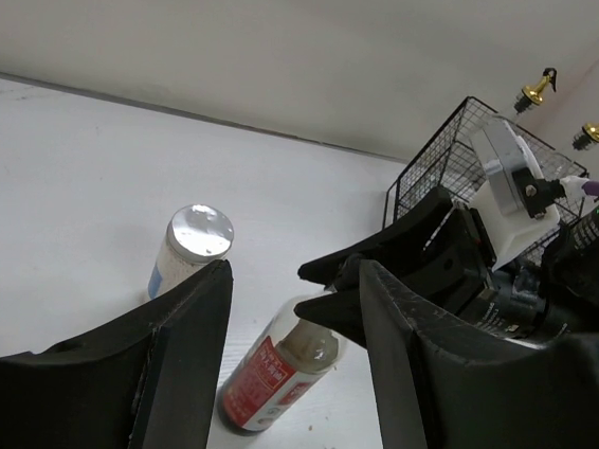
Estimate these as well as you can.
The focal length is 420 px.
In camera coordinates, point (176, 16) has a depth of 22.9 inches.
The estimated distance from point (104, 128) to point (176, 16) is 7.4 inches.
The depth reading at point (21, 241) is 17.5 inches.
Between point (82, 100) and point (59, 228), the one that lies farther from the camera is point (82, 100).
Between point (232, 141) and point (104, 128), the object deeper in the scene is point (232, 141).
